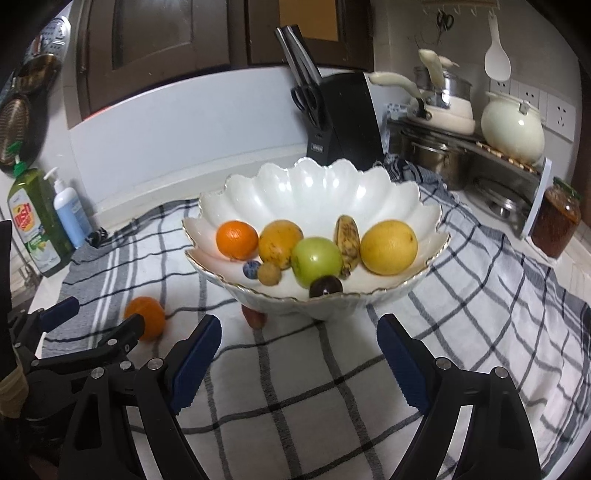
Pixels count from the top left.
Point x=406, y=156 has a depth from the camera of 45.2 centimeters.
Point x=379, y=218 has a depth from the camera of 30.3 centimeters.
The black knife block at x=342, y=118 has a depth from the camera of 35.8 centimeters.
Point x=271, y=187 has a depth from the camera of 33.9 centimeters.
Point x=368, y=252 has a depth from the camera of 21.1 centimeters.
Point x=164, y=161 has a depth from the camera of 38.0 centimeters.
